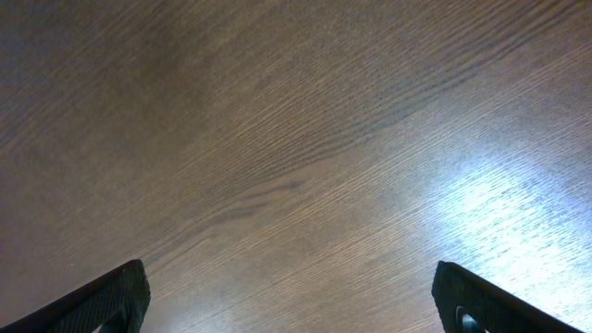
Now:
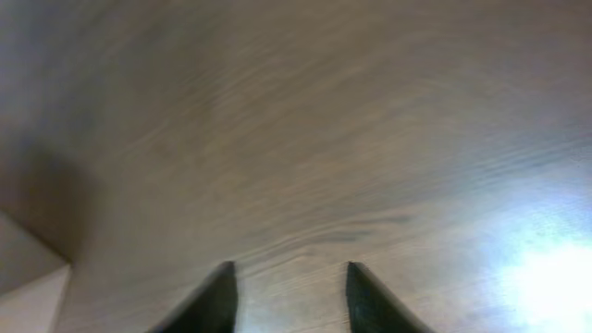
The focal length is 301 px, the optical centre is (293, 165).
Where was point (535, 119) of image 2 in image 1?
[394, 70]
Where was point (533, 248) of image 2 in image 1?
[411, 191]
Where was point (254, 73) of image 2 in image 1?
[118, 55]
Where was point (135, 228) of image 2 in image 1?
[24, 244]
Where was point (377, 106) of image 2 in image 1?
[250, 75]
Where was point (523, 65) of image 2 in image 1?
[375, 17]
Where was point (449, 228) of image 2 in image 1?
[337, 186]
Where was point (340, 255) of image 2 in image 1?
[243, 231]
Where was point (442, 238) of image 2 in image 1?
[333, 196]
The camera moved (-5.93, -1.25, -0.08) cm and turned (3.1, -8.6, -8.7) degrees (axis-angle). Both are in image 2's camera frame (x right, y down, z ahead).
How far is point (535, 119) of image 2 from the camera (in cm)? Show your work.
Same point in image 1: (394, 70)
Lens distortion: small
Corrected for the turn = (394, 70) rotated by (-3.1, 8.6, 8.7) degrees = (458, 102)
Disparity in x = 458 - 535 = -77 px
Pixels from centre = 458 - 293 = 165 px
Depth = (focal length × move right - pixels from centre × move ahead) / disparity = (301 × (-5.93) - 165 × (-0.08)) / (-77) = (-1784.93 - (-13.2)) / (-77) = -1771.73 / (-77) = 23.0 cm
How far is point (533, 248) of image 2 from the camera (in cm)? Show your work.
Same point in image 1: (411, 191)
Lens distortion: small
Corrected for the turn = (411, 191) rotated by (-3.1, 8.6, 8.7) degrees = (461, 233)
Disparity in x = 461 - 533 = -72 px
Pixels from centre = 461 - 293 = 168 px
Depth = (focal length × move right - pixels from centre × move ahead) / disparity = (301 × (-5.93) - 168 × (-0.08)) / (-72) = (-1784.93 - (-13.44)) / (-72) = -1771.49 / (-72) = 24.6 cm
